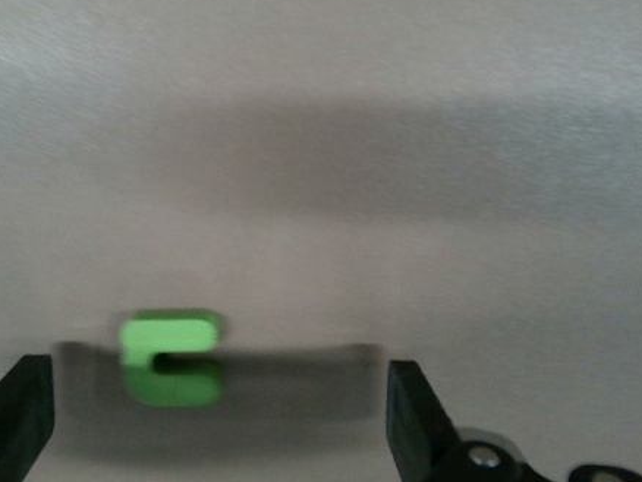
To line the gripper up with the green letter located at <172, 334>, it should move 1.1cm left and 2.2cm up.
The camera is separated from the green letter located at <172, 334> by 14.7cm.
